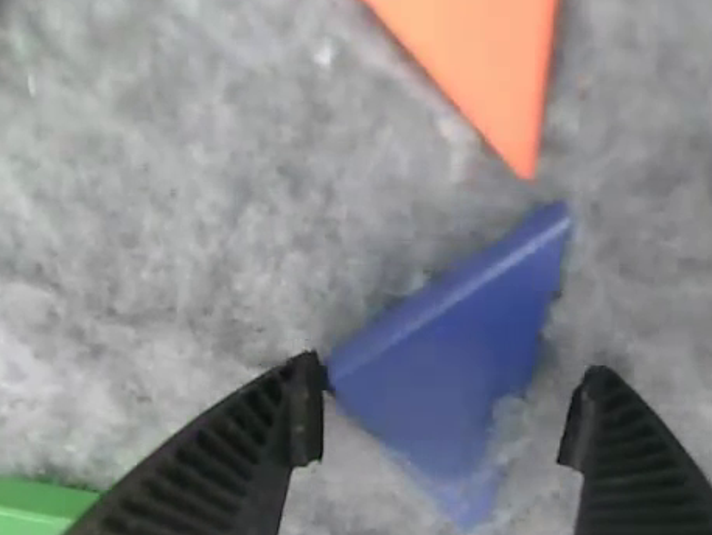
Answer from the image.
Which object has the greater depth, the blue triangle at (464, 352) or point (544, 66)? the blue triangle at (464, 352)
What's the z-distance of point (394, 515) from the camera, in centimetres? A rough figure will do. 14 cm
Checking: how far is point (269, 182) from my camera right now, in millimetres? 113 mm
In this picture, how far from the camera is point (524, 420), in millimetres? 133 mm
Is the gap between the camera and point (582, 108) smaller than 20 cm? yes
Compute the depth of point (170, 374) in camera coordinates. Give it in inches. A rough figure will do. 5 in
